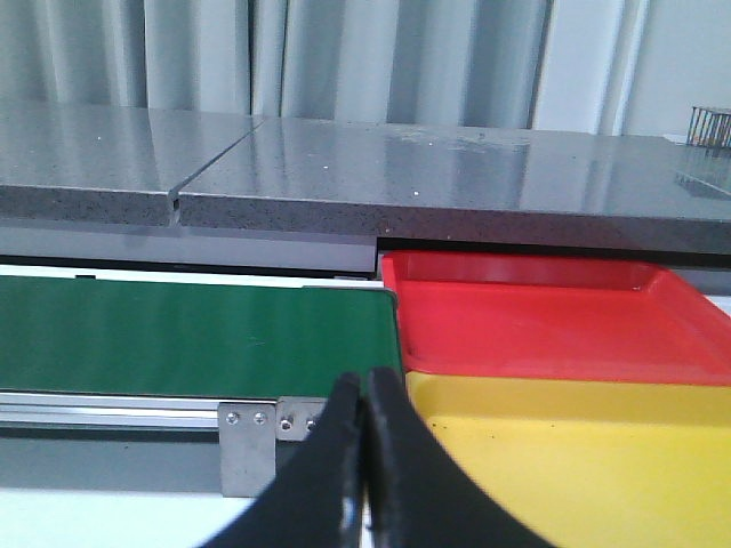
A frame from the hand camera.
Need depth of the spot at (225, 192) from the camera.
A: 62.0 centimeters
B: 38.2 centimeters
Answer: A
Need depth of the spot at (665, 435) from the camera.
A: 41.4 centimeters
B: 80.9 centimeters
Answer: A
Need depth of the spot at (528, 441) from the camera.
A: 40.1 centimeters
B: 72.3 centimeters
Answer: A
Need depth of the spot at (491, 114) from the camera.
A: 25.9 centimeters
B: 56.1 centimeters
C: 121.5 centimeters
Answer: C
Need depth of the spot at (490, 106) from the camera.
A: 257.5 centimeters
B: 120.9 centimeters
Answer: B
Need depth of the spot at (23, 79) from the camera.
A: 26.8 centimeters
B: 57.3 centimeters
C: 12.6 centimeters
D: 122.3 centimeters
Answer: D
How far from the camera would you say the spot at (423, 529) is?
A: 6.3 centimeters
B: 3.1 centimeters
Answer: A
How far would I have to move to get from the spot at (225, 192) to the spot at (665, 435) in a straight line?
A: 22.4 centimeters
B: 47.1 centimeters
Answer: B
